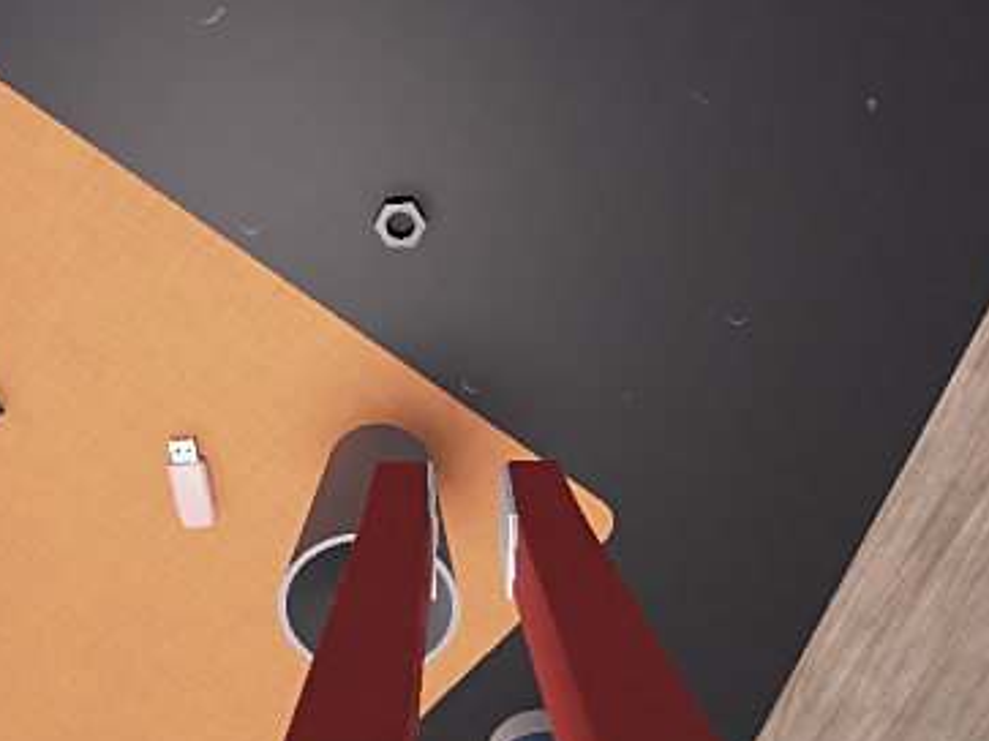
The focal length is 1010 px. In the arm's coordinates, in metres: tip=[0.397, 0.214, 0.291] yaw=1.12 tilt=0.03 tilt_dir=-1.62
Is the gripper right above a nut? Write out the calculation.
Nut: pixel (390, 232)
Where the gripper would land: (440, 104)
Error right in the image ≈ -0.021 m
Error up in the image ≈ -0.055 m
Image right, in the arm's axes = (cos(yaw), sin(yaw)) = (cos(1.12), sin(1.12)) = (0.436, 0.900)
Image up, in the arm's axes = (-sin(yaw), cos(yaw)) = (-0.900, 0.436)
Move = error right × image right + error up × image up = -0.021 × (0.436, 0.900) + (-0.055) × (-0.900, 0.436) = (0.040, -0.043) m
Goal = tip + move = (0.397, 0.214) + (0.040, -0.043) = (0.437, 0.171) m
Length of the move = √(0.040² + (-0.043)²) = 0.059 m
Lined up (within 0.02 m)? 0.059 ≥ 0.02, so no
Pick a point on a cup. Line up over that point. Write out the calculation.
Cup: pixel (339, 524)
Where the gripper would land: (440, 104)
Error right in the image ≈ -0.039 m
Error up in the image ≈ -0.144 m
Image right, in the arm's axes = (cos(yaw), sin(yaw)) = (cos(1.12), sin(1.12)) = (0.436, 0.900)
Image up, in the arm's axes = (-sin(yaw), cos(yaw)) = (-0.900, 0.436)
Move = error right × image right + error up × image up = -0.039 × (0.436, 0.900) + (-0.144) × (-0.900, 0.436) = (0.113, -0.098) m
Goal = tip + move = (0.397, 0.214) + (0.113, -0.098) = (0.510, 0.116) m
Length of the move = √(0.113² + (-0.098)²) = 0.150 m
Already lined up (within 0.02 m)? 0.150 ≥ 0.02, so no
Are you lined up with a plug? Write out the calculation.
Plug: pixel (192, 483)
Where the gripper would land: (440, 104)
Error right in the image ≈ -0.116 m
Error up in the image ≈ -0.181 m
Image right, in the arm's axes = (cos(yaw), sin(yaw)) = (cos(1.12), sin(1.12)) = (0.436, 0.900)
Image up, in the arm's axes = (-sin(yaw), cos(yaw)) = (-0.900, 0.436)
Move = error right × image right + error up × image up = -0.116 × (0.436, 0.900) + (-0.181) × (-0.900, 0.436) = (0.112, -0.183) m
Goal = tip + move = (0.397, 0.214) + (0.112, -0.183) = (0.509, 0.031) m
Length of the move = √(0.112² + (-0.183)²) = 0.215 m
Lined up (within 0.02 m)? 0.215 ≥ 0.02, so no
